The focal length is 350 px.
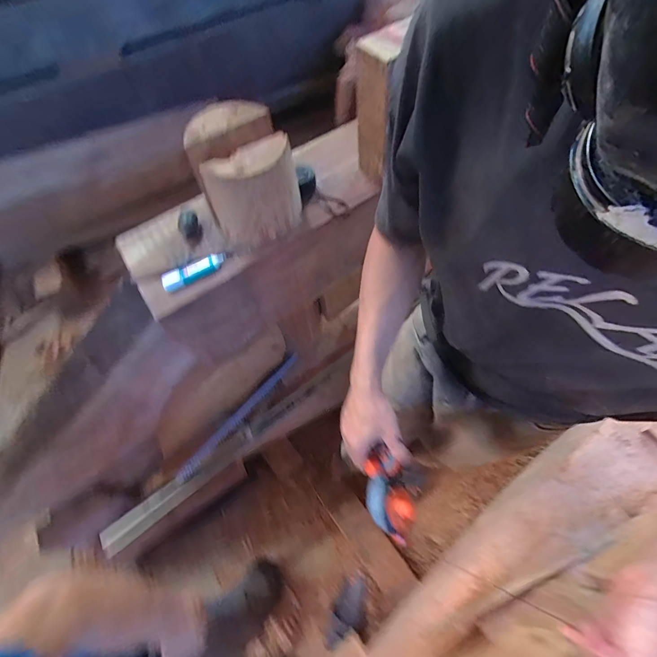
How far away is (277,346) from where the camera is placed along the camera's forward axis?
0.996 metres

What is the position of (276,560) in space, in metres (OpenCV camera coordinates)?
(-0.189, 0.837, 1.248)

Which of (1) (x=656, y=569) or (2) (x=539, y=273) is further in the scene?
(1) (x=656, y=569)

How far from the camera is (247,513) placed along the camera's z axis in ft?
4.280

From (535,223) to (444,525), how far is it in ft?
4.318

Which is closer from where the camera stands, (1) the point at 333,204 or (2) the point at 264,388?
(1) the point at 333,204

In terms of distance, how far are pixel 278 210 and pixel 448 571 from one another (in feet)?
3.312

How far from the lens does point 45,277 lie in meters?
1.958

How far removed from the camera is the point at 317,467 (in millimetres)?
1324

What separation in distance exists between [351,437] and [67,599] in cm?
39.5

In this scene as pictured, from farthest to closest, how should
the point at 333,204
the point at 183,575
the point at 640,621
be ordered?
the point at 183,575 → the point at 333,204 → the point at 640,621

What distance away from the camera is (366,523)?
1250mm

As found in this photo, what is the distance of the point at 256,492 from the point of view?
132.3 centimetres

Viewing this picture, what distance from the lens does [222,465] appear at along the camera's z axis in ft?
3.472

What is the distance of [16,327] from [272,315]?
5.891 ft

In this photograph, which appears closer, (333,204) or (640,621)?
(640,621)

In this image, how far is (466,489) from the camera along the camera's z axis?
4.316ft

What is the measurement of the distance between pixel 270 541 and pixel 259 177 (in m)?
1.262

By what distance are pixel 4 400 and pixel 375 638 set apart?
2.006 meters

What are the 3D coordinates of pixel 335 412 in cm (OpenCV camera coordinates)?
(2.7, 33.1, 135.9)

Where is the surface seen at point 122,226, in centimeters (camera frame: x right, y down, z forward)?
(-126.3, -62.5, 211.8)

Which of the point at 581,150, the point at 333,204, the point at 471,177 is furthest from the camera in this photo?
the point at 333,204

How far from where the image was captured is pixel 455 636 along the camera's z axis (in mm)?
786
